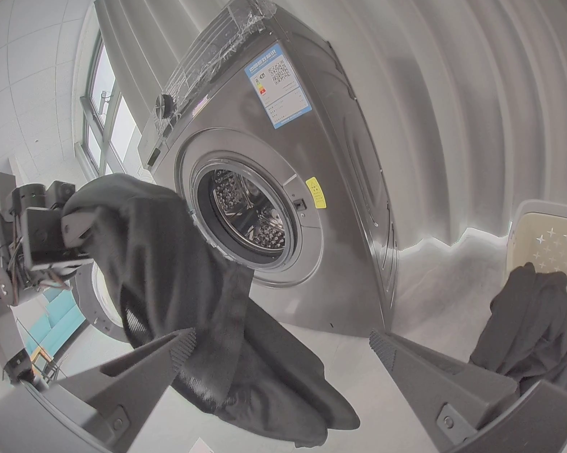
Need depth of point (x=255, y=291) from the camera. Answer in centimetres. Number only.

62.5

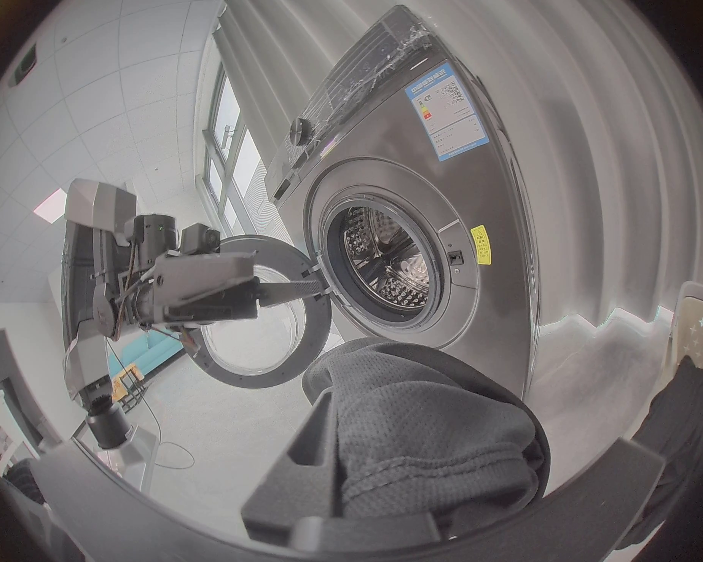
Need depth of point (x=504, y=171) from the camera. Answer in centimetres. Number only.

17.3

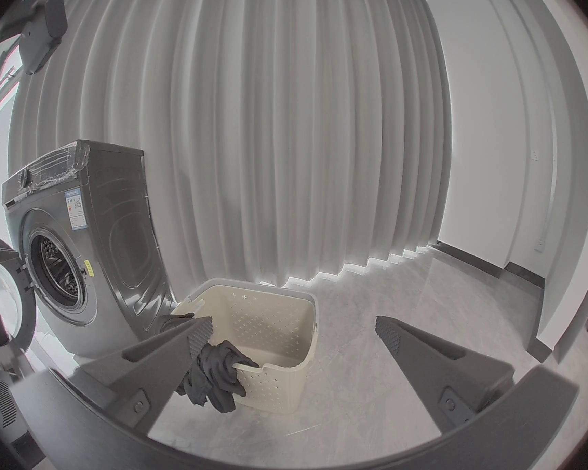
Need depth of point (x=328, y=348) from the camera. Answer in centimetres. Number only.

66.4

